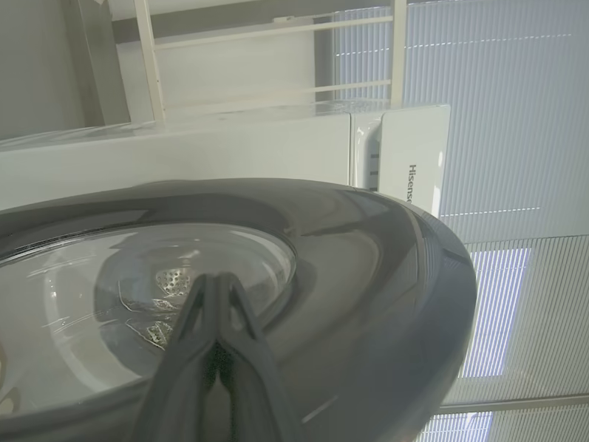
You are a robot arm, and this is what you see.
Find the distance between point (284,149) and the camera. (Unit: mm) 454
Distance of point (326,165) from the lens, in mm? 461
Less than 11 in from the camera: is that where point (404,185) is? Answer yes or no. No
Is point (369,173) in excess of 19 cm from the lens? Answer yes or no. Yes
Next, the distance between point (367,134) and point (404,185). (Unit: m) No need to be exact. 0.08
